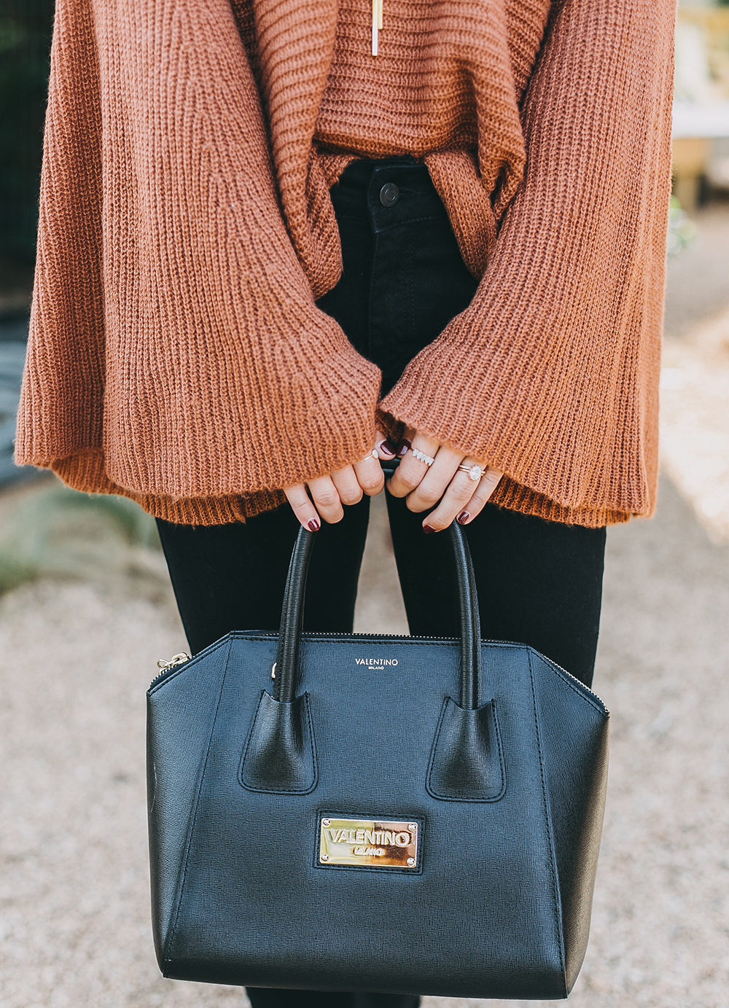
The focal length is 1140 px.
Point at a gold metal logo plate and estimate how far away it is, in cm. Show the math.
Location: (368, 842)
Edge pixels: (318, 840), (416, 846)
Size in pixels = sqrt((416 - 318)**2 + (846 - 840)**2) = 98 px
Physical size ~ 6.8 cm
Depth = focal length * physical size / size in pixels = 1140 * 6.8 / 98 = 79.1 cm
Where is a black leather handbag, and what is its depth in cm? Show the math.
Location: (373, 810)
Edge pixels: (151, 794), (599, 826)
Size in pixels = sqrt((599 - 151)**2 + (826 - 794)**2) = 449 px
Physical size ~ 31.2 cm
Depth = focal length * physical size / size in pixels = 1140 * 31.2 / 449 = 79.2 cm
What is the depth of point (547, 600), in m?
0.88
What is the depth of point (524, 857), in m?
0.79
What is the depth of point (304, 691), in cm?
81.1
